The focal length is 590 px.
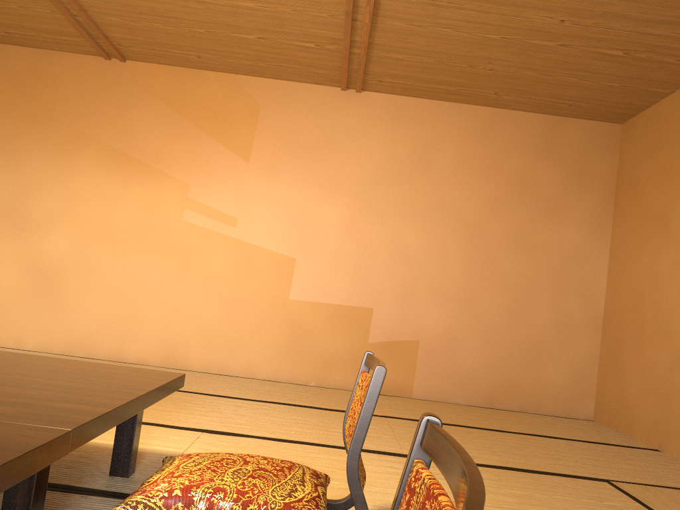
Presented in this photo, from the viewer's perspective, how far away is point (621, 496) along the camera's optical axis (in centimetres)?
263

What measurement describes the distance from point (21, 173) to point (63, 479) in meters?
3.70

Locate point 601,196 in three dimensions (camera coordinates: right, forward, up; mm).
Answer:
(2205, 4956, 594)

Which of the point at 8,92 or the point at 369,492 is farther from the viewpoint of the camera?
the point at 8,92

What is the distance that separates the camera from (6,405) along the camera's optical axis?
140 cm

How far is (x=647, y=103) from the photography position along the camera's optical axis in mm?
4488

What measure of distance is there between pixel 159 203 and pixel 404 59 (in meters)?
2.28

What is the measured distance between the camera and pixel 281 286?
4.86m

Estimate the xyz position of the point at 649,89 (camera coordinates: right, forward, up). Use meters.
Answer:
(2.22, 4.24, 1.28)

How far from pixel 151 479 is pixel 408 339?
338 cm

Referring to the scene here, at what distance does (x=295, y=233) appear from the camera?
4892mm

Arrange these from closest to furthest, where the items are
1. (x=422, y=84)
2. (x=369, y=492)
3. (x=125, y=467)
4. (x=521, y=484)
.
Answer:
(x=125, y=467)
(x=369, y=492)
(x=521, y=484)
(x=422, y=84)

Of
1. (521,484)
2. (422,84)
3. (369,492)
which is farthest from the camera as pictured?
(422,84)

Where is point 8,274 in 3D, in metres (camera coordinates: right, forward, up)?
(-2.72, 4.83, -0.06)

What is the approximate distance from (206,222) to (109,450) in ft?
9.11

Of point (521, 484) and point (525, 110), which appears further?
point (525, 110)

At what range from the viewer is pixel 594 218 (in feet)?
16.2

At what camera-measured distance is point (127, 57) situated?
193 inches

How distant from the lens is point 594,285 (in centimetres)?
491

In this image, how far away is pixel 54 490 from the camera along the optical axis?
6.08ft

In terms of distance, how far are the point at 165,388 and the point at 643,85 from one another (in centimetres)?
391

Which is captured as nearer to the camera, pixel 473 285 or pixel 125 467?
pixel 125 467

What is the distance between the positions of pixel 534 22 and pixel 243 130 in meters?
2.45
